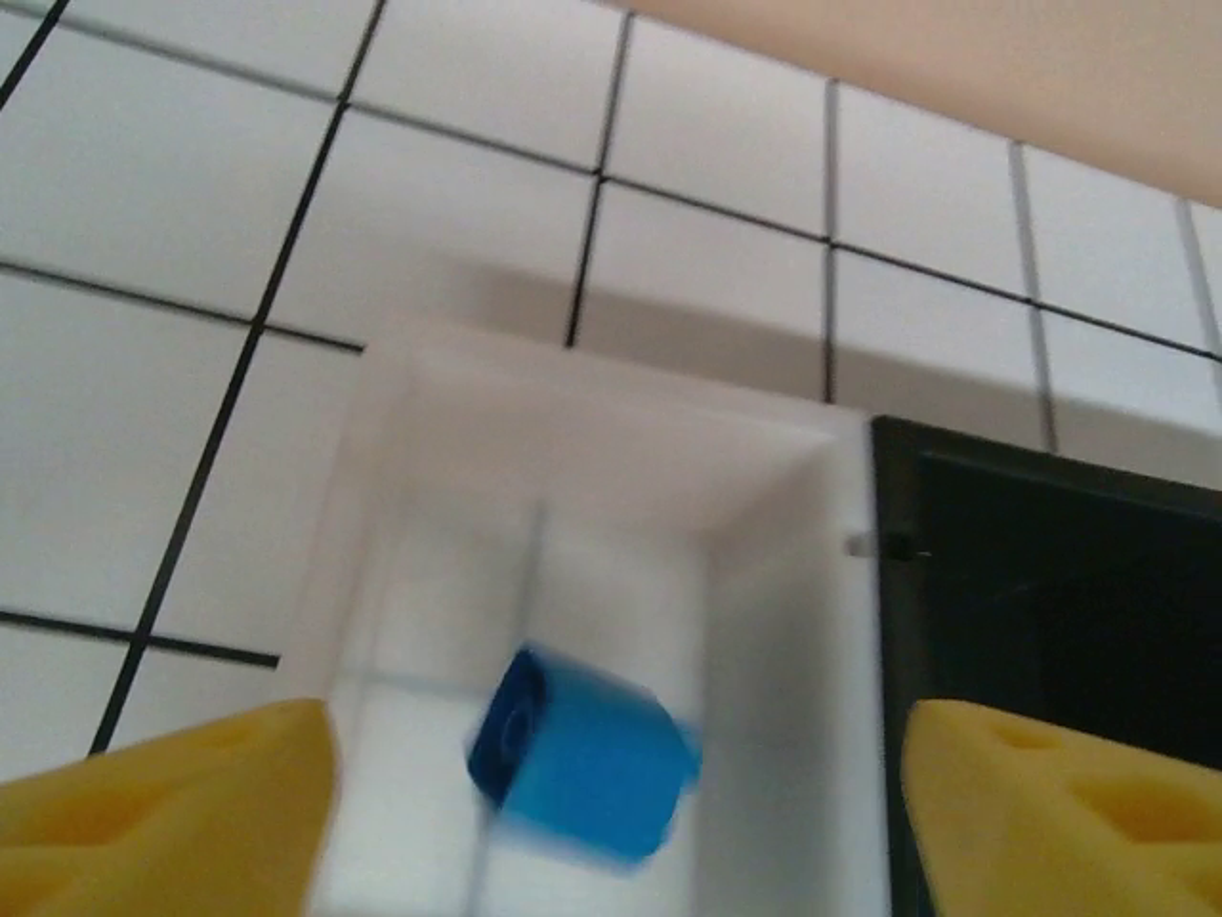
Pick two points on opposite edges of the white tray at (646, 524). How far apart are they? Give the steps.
True span ≈ 12.0 cm
Edges: (298, 620), (875, 620)
Apparent span = 875 - 298 = 577 px
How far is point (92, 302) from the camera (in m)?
0.230
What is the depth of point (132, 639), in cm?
19.9
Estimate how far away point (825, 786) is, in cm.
15.8
